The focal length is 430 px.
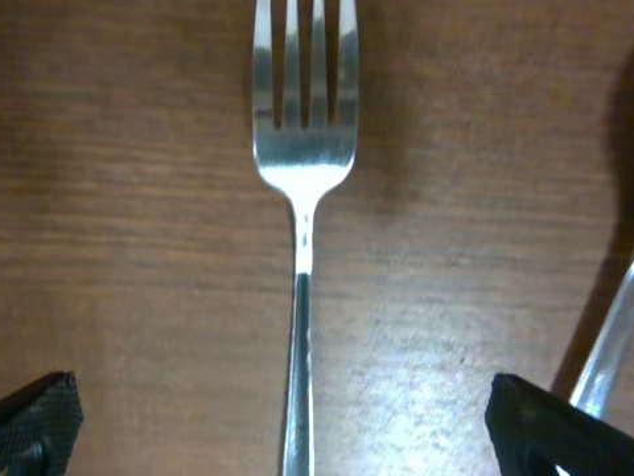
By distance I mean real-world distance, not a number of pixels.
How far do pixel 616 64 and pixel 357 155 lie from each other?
7.1 centimetres

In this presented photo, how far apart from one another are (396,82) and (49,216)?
108 mm

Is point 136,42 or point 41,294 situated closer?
point 136,42

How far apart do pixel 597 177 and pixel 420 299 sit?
0.198 ft

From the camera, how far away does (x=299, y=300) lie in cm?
13.5

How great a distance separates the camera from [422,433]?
0.156 metres

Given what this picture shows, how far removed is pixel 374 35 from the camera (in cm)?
11.2

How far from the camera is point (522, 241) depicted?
0.134 m

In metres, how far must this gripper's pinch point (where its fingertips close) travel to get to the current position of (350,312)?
0.049

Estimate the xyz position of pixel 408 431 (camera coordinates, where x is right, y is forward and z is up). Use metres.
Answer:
(0.032, 0.155, -0.069)

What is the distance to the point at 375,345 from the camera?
143mm

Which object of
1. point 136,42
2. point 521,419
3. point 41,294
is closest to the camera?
point 521,419

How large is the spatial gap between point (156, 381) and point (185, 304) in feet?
0.106

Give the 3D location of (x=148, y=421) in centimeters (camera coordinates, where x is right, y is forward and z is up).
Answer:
(-6.0, 14.8, -6.6)

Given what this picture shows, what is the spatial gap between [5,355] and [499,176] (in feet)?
0.553

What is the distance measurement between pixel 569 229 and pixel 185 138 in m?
0.115

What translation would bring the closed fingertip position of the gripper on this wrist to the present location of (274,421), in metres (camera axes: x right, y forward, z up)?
(-0.007, 0.057, -0.030)

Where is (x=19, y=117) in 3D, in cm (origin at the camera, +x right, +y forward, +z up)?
(-8.3, 11.2, 3.4)

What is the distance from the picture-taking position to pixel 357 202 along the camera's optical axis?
0.127 metres

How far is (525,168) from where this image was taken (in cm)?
12.6

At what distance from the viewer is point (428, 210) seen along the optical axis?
129mm

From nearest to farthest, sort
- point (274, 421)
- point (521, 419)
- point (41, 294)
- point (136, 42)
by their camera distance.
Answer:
point (521, 419) → point (136, 42) → point (41, 294) → point (274, 421)

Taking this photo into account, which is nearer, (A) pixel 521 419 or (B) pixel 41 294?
(A) pixel 521 419

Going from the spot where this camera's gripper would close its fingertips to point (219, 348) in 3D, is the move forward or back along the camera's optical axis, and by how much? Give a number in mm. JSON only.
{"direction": "forward", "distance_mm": 45}

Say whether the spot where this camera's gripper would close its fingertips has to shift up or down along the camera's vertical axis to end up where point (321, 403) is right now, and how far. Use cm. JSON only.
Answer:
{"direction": "down", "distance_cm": 2.3}

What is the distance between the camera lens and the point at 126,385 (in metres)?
0.143

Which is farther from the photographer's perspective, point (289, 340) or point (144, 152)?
point (289, 340)
